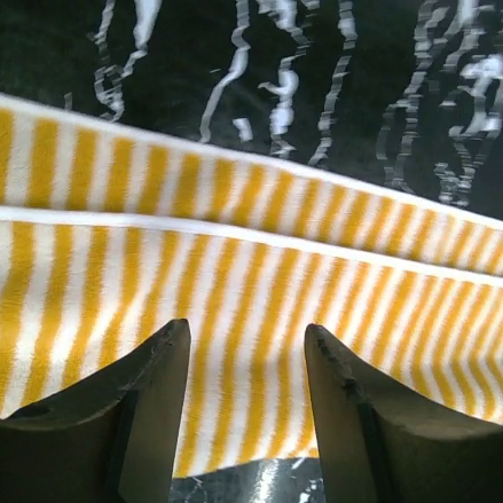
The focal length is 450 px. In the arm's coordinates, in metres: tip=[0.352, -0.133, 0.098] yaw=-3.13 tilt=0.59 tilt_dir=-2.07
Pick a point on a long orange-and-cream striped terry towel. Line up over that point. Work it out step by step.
Long orange-and-cream striped terry towel: at (50, 234)
Going straight down, the gripper lands at: (197, 263)
Error right in the picture ≈ -0.064 m
Error up in the picture ≈ 0.020 m
Picture right, in the arm's axes = (cos(yaw), sin(yaw)) = (cos(-3.13), sin(-3.13)) = (-1.000, -0.012)
Picture up, in the arm's axes = (-sin(yaw), cos(yaw)) = (0.012, -1.000)
Move = error right × picture right + error up × picture up = -0.064 × (-1.000, -0.012) + 0.020 × (0.012, -1.000) = (0.064, -0.019) m
New position = tip + move = (0.352, -0.133) + (0.064, -0.019) = (0.416, -0.152) m
Length of the move = √(0.064² + (-0.019)²) = 0.067 m
Lined up before the move (within 0.02 m)? 0.067 ≥ 0.02, so no
